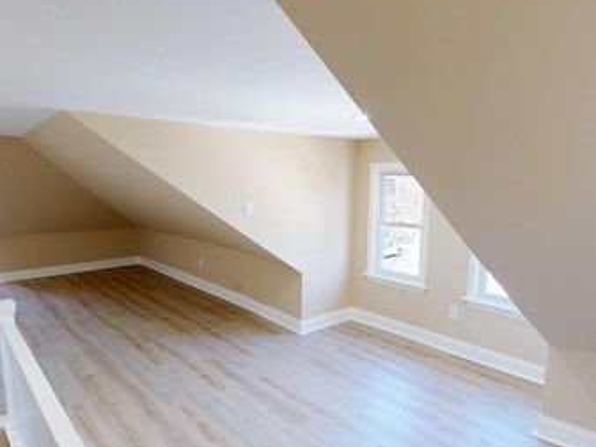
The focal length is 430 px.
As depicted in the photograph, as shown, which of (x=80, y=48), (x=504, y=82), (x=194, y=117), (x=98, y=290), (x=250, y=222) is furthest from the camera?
(x=98, y=290)

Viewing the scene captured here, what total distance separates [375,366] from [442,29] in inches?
127

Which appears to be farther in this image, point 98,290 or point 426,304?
point 98,290

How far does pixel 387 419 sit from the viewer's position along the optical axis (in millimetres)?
2958

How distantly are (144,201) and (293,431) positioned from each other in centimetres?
315

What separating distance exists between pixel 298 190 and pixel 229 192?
0.83m

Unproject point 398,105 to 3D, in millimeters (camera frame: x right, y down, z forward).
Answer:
(311, -367, 1371)

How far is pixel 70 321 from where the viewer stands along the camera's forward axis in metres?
4.55

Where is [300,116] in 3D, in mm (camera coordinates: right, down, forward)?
(11, -771, 3133)

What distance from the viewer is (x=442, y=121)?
4.43 feet

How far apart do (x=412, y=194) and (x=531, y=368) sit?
6.26ft

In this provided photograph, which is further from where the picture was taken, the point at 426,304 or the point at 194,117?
the point at 426,304

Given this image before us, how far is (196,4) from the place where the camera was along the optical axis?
1226 mm

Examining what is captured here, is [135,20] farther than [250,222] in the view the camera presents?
No

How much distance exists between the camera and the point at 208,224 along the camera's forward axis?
4410 millimetres

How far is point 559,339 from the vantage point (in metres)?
2.64

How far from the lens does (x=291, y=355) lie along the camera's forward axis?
394 cm

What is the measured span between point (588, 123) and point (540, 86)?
0.18 meters

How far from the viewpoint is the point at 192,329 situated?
450cm

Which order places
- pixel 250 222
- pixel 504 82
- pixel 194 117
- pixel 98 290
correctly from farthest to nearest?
pixel 98 290 > pixel 250 222 > pixel 194 117 > pixel 504 82

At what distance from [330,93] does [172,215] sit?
312 centimetres

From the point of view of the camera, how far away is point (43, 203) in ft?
18.9

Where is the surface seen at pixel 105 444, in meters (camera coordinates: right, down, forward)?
(-1.20, 1.38, 2.56)
